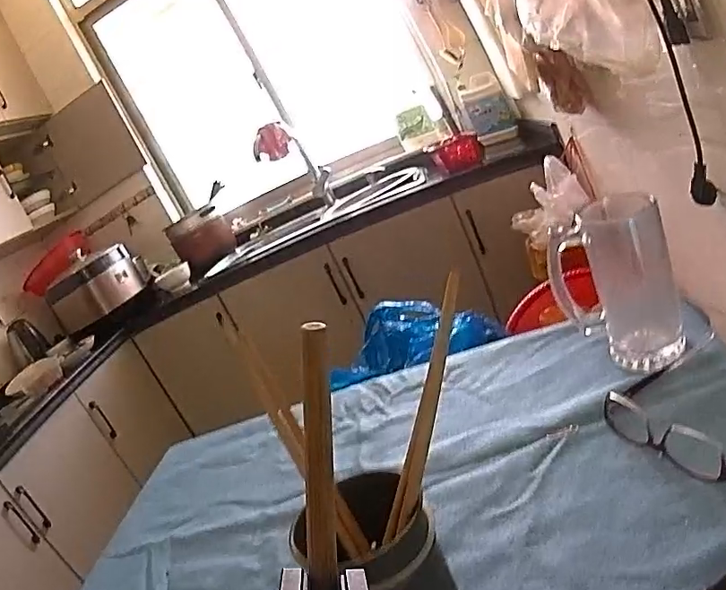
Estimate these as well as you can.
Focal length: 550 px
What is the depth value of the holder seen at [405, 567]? 0.263 metres
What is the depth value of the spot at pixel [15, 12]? 1.831 metres
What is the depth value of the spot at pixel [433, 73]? 1.865 metres
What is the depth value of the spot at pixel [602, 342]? 0.547 metres
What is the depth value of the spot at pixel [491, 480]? 0.417 metres
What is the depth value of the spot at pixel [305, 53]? 1.970 metres
